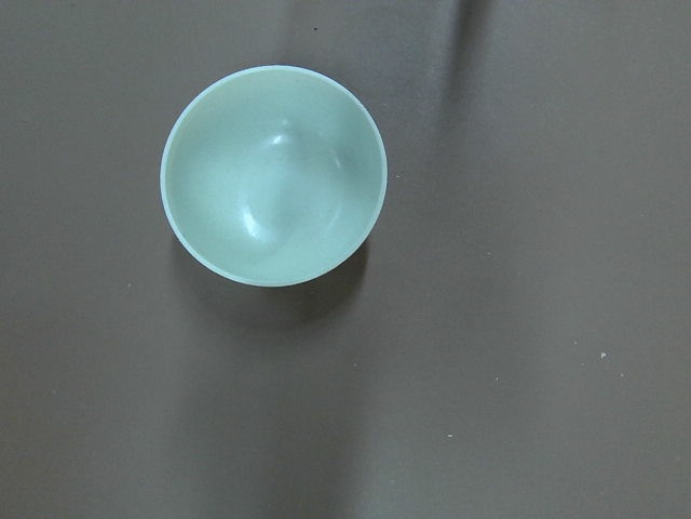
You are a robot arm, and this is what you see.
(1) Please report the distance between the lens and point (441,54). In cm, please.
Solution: approximately 36.2 cm
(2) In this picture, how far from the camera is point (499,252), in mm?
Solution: approximately 344 mm
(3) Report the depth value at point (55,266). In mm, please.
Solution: approximately 349 mm
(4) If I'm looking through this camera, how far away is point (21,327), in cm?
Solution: approximately 34.5 cm
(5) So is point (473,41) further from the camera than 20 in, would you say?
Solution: no
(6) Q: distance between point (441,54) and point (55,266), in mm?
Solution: approximately 313 mm
